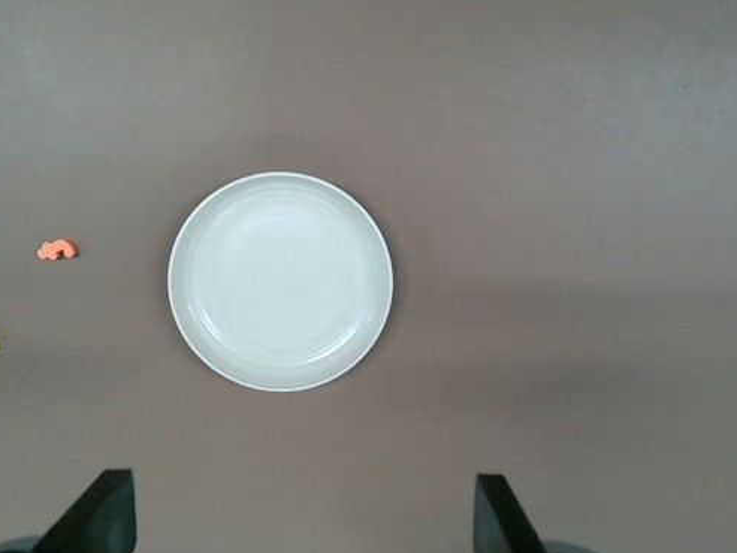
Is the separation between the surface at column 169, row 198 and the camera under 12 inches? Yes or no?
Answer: No.
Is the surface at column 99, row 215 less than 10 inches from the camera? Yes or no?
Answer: No.
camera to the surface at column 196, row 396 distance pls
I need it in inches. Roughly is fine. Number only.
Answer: 22
